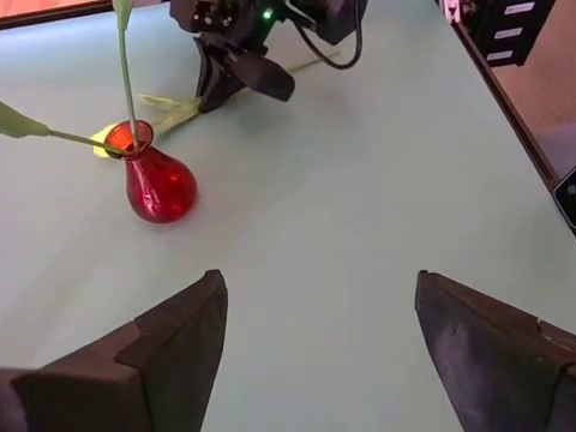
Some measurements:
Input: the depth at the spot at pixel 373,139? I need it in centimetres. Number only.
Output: 43
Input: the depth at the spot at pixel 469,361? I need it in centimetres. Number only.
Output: 8
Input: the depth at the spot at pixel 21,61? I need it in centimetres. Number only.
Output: 56
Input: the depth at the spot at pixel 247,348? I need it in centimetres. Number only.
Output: 33
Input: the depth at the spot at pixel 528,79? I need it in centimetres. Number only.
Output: 162
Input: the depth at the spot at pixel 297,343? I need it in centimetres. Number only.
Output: 33
